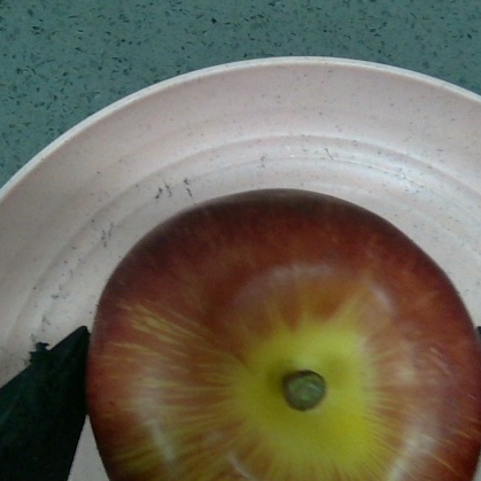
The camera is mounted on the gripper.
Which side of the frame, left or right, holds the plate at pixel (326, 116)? Right.
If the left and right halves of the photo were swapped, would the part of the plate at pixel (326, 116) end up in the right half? No.
